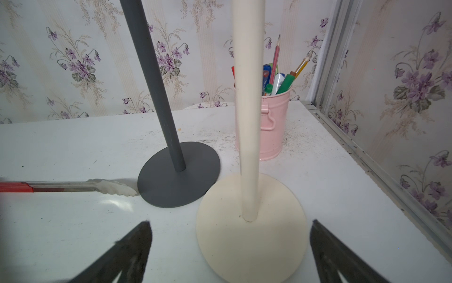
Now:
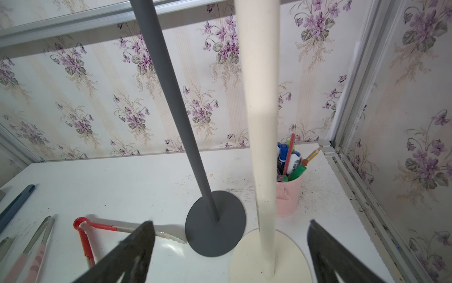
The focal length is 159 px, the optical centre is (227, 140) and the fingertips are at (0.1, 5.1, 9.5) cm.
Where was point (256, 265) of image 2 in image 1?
[233, 209]
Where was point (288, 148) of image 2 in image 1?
[271, 67]
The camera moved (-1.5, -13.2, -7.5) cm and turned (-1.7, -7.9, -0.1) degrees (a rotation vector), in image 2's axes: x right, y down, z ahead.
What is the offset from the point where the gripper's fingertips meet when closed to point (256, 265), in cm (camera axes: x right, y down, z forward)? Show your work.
Same point in image 1: (233, 209)
Lens distortion: small, but non-square pixels can throw off triangulation
Depth by eye ~ 29.5 cm
Right of the camera ~ 5.4 cm
Down from the camera ~ 21.6 cm
Offset = (right, down, depth) - fingertips = (5.4, 21.6, 29.5) - (0.1, 5.1, 9.5) = (5.3, 16.5, 20.0) cm
Between the fingers? no
